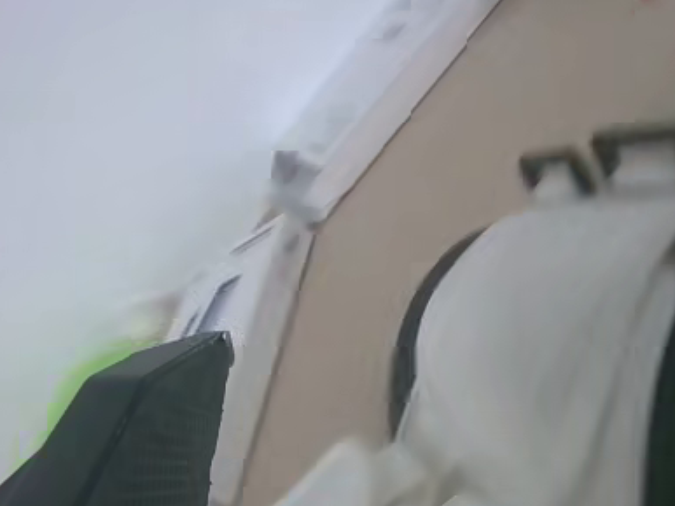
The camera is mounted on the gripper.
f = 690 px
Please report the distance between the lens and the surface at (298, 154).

Approx. 467 mm.

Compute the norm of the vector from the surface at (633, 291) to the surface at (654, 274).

Approx. 5 mm.

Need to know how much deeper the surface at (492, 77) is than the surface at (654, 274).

Approx. 263 mm.

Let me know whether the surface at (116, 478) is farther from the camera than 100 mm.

No.

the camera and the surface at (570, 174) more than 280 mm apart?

No.

